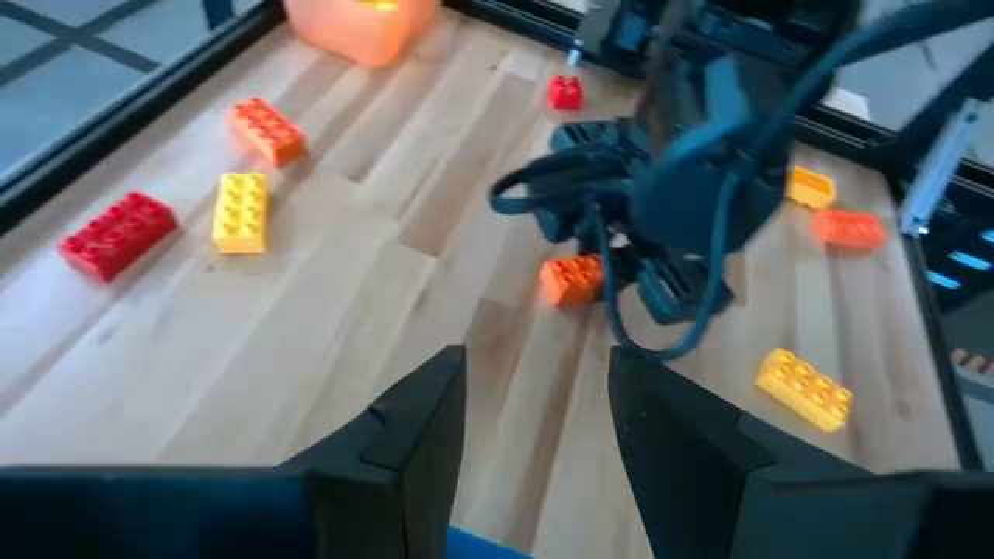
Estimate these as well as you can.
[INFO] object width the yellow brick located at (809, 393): 3 cm
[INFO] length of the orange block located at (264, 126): 7 cm
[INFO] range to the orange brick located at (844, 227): 51 cm
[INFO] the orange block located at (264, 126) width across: 4 cm
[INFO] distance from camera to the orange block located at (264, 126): 42 cm
